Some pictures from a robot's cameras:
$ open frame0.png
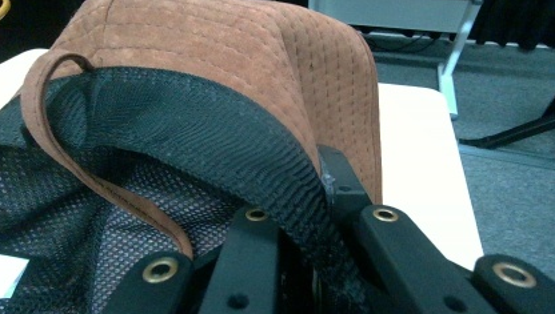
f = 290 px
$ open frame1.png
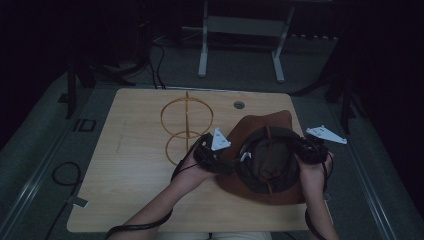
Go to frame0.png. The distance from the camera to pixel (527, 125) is one thousand fifty-five millimetres.
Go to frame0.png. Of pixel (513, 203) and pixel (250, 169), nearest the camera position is pixel (250, 169).
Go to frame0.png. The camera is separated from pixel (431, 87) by one thousand five hundred seven millimetres.
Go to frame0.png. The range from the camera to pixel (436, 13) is one thousand four hundred one millimetres.
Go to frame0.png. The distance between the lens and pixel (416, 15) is one thousand four hundred thirty-seven millimetres.
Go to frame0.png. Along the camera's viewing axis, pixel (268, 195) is seventy millimetres out.
